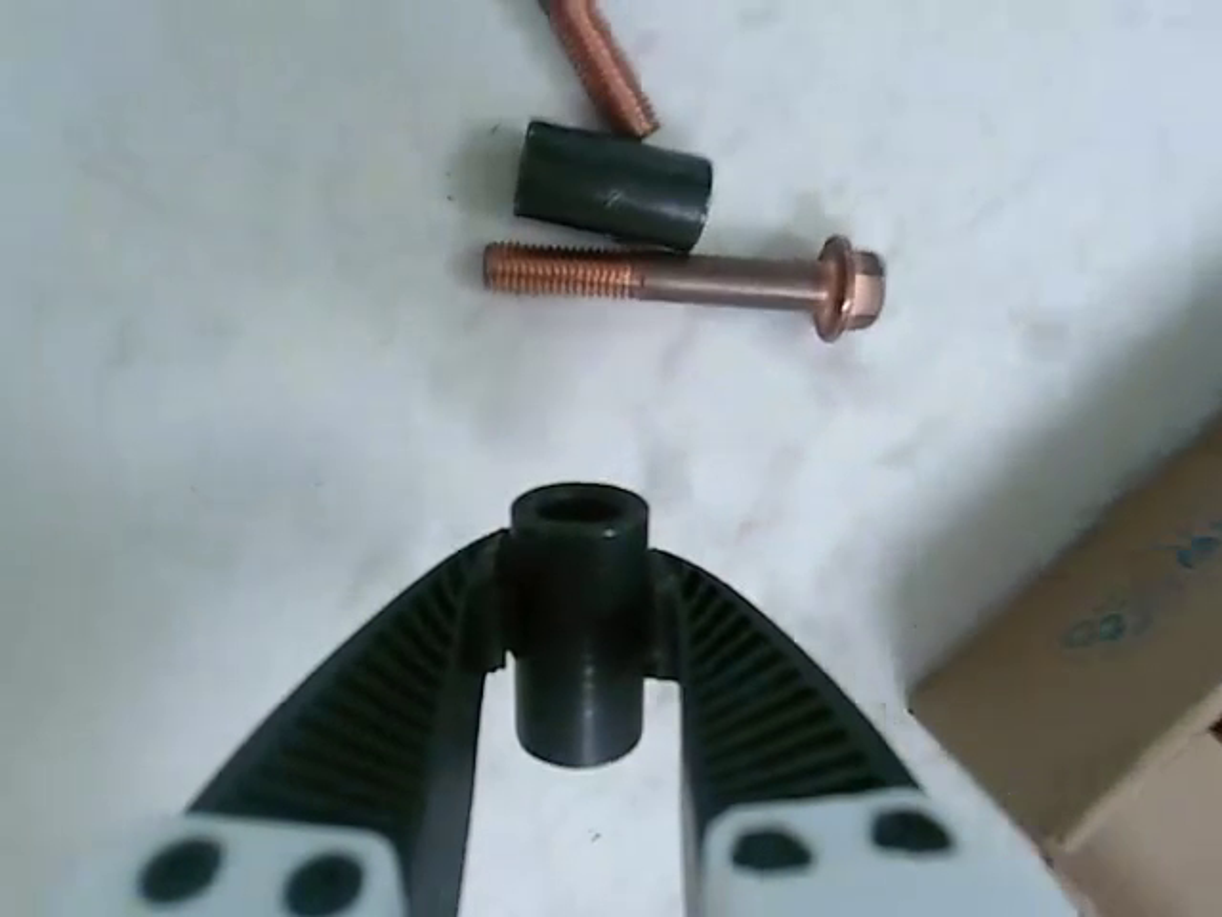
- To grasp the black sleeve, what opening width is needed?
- around 0.022m
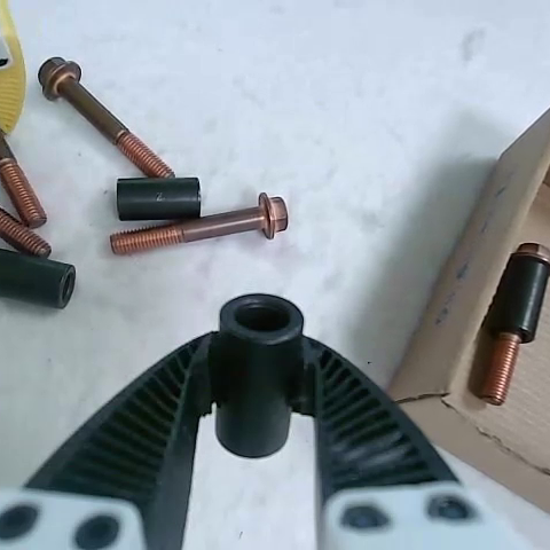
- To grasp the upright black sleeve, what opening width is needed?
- around 0.022m
